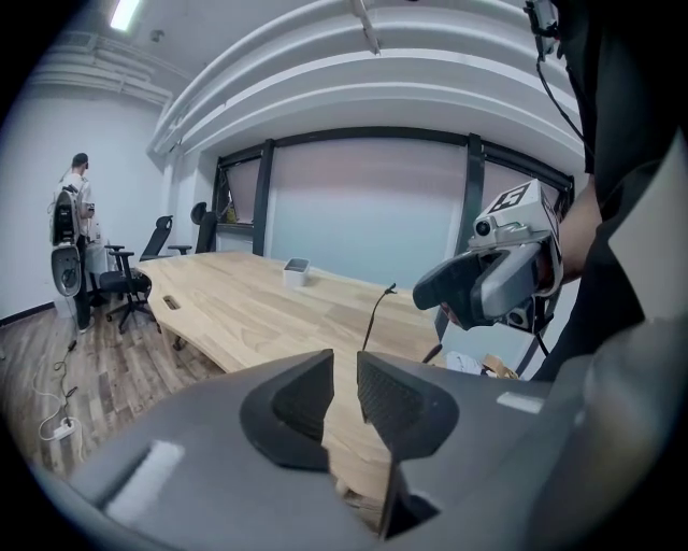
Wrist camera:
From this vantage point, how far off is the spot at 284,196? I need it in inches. ~56.9 in
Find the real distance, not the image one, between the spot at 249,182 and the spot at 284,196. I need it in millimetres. ~684 mm
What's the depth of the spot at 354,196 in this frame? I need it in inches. ~47.0 in
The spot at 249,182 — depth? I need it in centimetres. ~165.3 cm
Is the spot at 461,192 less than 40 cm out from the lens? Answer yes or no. no
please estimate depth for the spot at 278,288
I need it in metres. ~0.598 m
